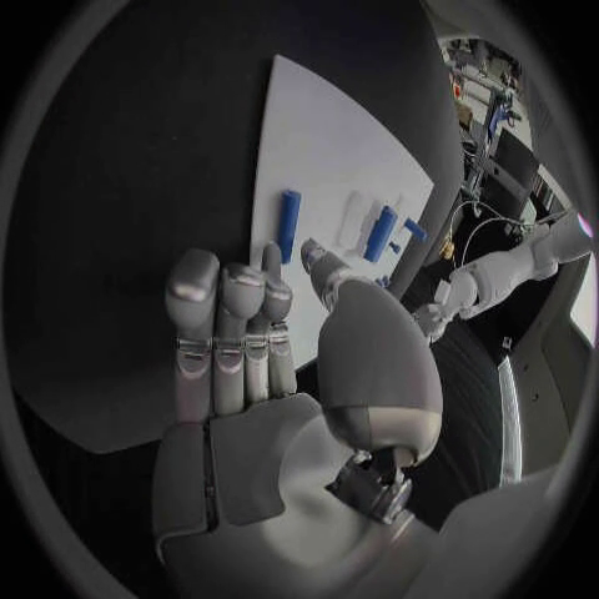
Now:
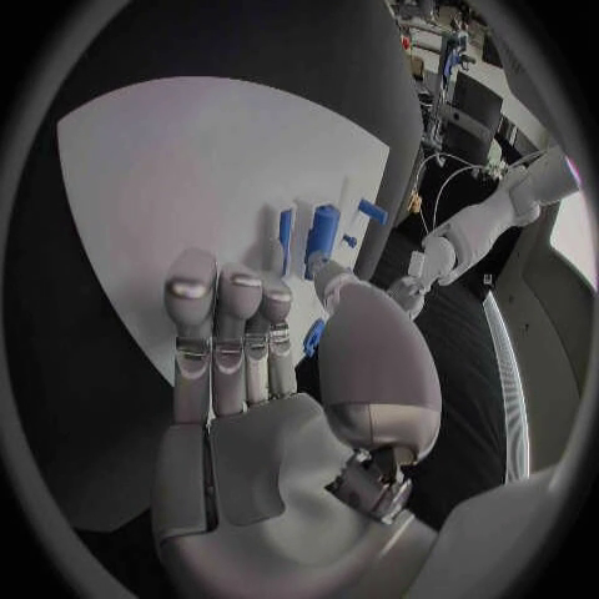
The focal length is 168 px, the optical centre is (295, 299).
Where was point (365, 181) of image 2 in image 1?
[412, 204]
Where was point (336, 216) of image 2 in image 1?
[394, 218]
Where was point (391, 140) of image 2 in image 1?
[435, 178]
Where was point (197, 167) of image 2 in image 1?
[332, 144]
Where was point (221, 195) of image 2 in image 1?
[337, 168]
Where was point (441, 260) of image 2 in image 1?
[464, 293]
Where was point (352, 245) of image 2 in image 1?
[396, 251]
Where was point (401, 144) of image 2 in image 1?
[443, 182]
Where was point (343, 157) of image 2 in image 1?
[402, 179]
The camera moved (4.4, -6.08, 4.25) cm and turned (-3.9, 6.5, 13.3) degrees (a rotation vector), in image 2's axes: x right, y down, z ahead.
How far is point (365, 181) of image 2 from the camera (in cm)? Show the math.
In image 1: (412, 204)
Lens distortion: too large to triangulate
Estimated depth ~ 21.7 cm
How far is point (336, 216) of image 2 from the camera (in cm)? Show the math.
In image 1: (394, 218)
Lens distortion: too large to triangulate
Estimated depth ~ 13.8 cm
